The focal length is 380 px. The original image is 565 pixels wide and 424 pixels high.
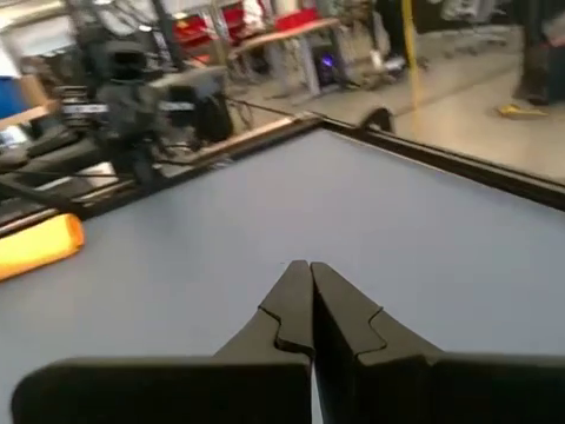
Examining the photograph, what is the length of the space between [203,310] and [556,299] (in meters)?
0.283

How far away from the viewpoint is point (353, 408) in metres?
0.063

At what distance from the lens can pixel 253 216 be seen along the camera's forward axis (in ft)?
1.658

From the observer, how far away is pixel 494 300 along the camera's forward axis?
0.943 ft

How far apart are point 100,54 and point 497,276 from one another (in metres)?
0.553

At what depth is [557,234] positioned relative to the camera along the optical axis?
13.12 inches

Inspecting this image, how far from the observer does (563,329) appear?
0.253 meters

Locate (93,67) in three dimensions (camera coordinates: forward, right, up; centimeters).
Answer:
(53.4, -26.8, 20.4)

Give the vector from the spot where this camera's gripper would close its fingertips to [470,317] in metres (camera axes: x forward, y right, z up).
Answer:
(0.171, 0.128, -0.057)

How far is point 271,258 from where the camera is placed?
0.409 m

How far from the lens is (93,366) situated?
3.4cm

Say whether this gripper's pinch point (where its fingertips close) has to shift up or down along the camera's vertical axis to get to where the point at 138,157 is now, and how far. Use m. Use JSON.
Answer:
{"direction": "up", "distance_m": 0.116}

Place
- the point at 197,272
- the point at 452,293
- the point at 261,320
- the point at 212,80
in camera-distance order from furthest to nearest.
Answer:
1. the point at 212,80
2. the point at 197,272
3. the point at 452,293
4. the point at 261,320

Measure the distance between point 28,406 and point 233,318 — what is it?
1.035 ft

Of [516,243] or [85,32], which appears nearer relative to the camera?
[516,243]

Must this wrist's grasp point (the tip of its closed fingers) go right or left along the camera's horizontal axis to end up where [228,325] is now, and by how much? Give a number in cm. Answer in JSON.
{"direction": "left", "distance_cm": 5.4}

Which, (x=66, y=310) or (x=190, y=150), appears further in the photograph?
(x=190, y=150)

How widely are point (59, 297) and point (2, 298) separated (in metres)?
0.098

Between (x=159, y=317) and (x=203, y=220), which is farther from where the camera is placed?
(x=203, y=220)

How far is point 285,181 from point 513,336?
376 millimetres

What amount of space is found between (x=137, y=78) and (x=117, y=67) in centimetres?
2.9

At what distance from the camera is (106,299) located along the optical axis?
41.4 centimetres

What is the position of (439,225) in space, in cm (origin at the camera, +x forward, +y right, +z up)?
(38.7, 15.6, -1.4)

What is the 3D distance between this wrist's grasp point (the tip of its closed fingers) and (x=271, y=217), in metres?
0.382

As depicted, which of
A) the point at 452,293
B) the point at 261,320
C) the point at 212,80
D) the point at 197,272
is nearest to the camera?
the point at 261,320

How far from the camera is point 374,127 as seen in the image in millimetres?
675

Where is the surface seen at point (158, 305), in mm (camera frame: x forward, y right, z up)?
(384, -126, -95)
